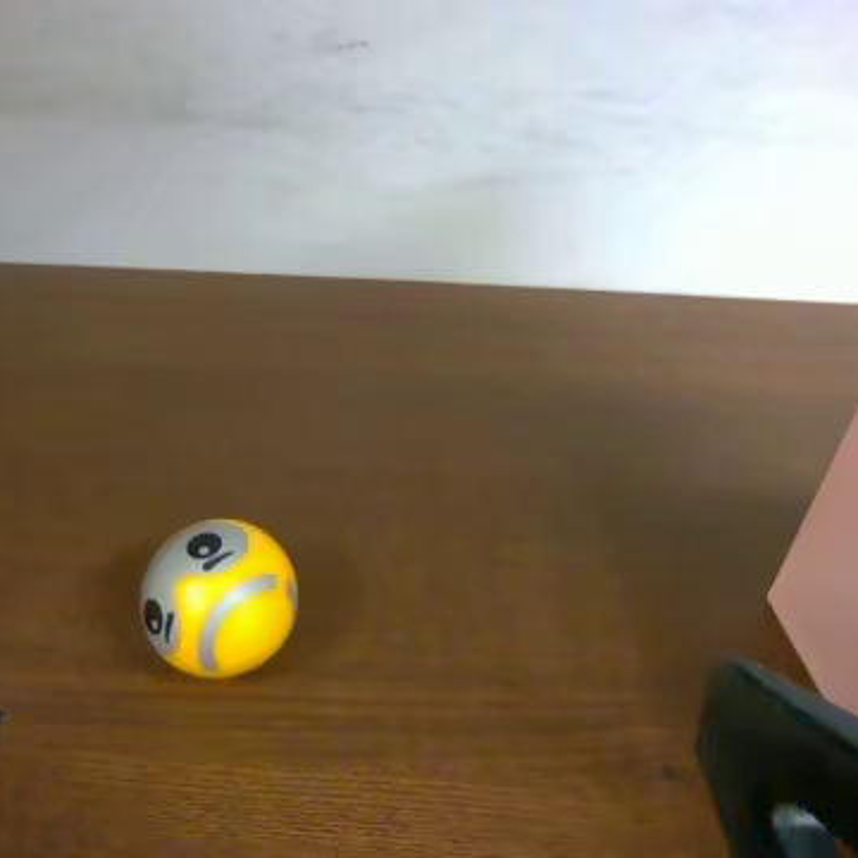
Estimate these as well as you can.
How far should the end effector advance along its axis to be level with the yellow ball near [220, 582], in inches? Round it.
6 inches

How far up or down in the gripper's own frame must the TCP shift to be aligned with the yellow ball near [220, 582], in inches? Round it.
down 4 inches

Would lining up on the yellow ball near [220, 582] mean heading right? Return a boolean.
false

